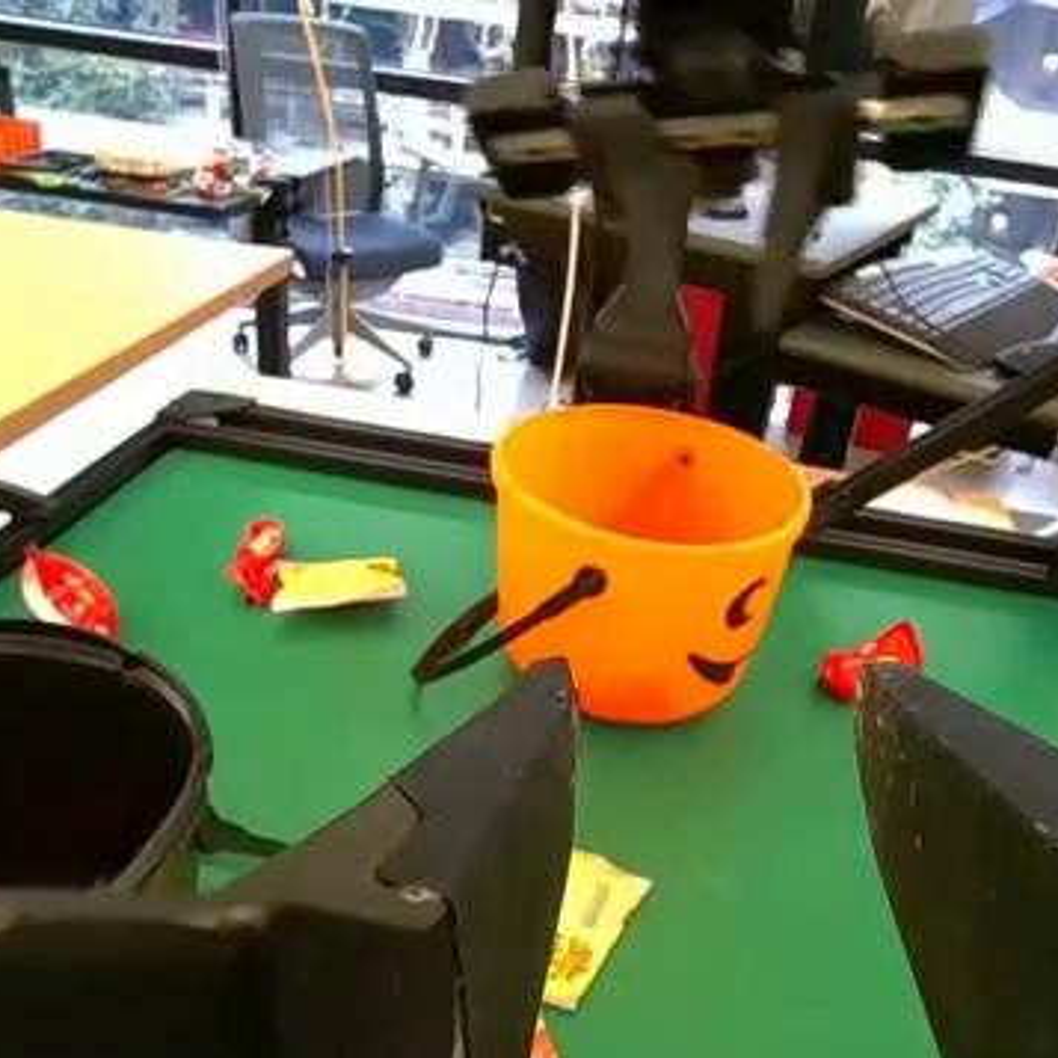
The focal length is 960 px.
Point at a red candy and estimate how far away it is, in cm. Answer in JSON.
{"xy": [259, 549], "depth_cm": 61.8}
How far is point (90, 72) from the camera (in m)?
3.209
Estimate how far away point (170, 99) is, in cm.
323.3
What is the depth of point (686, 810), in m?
0.493
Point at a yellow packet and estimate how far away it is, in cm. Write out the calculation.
Position in the image: (327, 582)
Edges: (281, 588), (402, 577)
Size in the image = √((402 − 281)² + (588 − 577)²) = 121 px
Actual size ≈ 7.4 cm
Depth = focal length × actual size / size in the image = 960 × 7.4 / 121 = 58.7 cm
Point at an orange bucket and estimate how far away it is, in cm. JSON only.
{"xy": [656, 508], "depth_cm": 62.4}
